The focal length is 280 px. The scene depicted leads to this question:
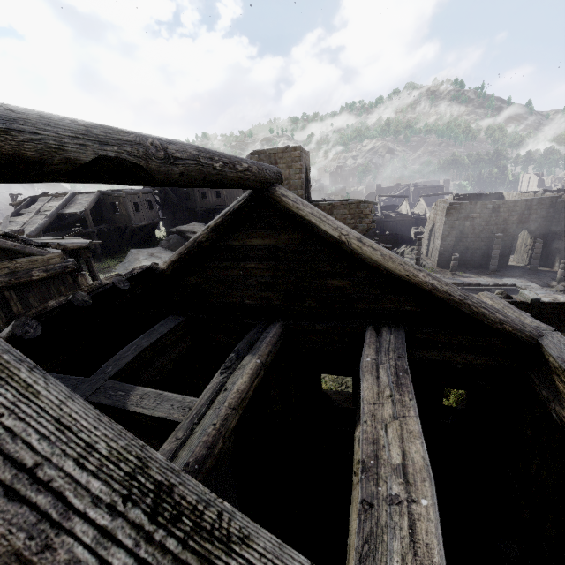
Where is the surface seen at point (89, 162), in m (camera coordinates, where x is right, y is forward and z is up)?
(-1.38, 2.02, 0.86)

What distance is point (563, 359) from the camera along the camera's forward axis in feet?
12.3

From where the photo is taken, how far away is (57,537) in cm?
54

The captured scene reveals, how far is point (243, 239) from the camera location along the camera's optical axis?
537cm

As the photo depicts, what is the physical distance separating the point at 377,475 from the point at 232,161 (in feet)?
12.4

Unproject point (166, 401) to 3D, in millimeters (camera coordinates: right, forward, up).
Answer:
(-1527, 3715, -1561)

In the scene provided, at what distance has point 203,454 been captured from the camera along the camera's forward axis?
2990mm

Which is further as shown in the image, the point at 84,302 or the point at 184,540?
the point at 84,302

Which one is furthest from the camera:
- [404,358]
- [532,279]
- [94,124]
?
[532,279]

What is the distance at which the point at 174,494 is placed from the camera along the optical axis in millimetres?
686

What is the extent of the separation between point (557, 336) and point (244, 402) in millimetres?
4765

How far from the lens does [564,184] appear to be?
6191cm

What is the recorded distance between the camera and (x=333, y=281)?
16.8ft

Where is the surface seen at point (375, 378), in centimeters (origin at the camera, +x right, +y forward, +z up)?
(120, 365, -124)

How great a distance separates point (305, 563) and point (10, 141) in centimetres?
231

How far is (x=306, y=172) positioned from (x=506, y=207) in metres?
20.2

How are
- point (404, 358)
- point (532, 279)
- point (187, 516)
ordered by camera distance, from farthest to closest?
point (532, 279)
point (404, 358)
point (187, 516)

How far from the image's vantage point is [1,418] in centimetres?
63

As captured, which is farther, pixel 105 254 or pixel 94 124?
pixel 105 254

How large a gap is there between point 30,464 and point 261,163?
4.54m

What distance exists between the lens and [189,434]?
10.5ft

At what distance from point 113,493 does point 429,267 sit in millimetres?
34335

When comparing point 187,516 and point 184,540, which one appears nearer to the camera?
point 184,540
